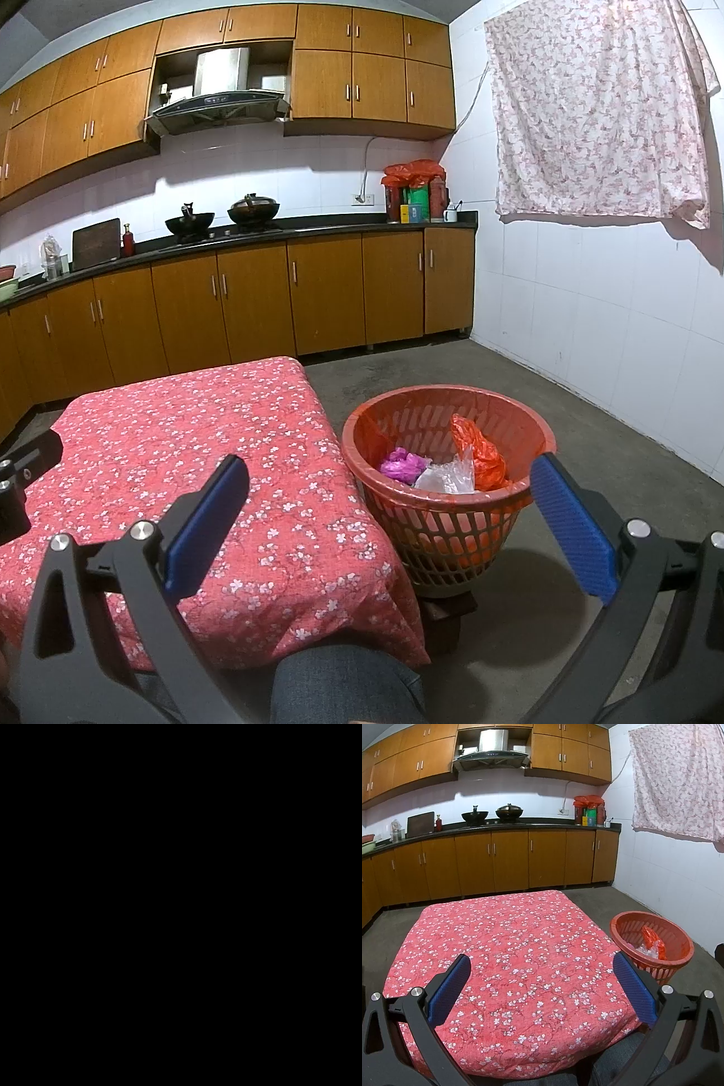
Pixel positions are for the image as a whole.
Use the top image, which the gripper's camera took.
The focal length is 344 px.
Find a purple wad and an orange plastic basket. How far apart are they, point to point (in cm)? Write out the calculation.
Purple wad: at (404, 462), depth ≈ 50.4 cm
Orange plastic basket: at (527, 435), depth ≈ 47.1 cm
Difference across the image ≈ 18.5 cm
Depth difference = 50.4 - 47.1 = 3.3 cm
Distance = √(difference across the image² + depth difference²) = √(18.5² + 3.3²) = 18.8 cm
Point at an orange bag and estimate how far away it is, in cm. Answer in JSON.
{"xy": [482, 452], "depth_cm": 48.8}
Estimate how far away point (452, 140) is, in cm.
200.8
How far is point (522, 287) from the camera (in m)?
1.74
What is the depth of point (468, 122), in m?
1.79
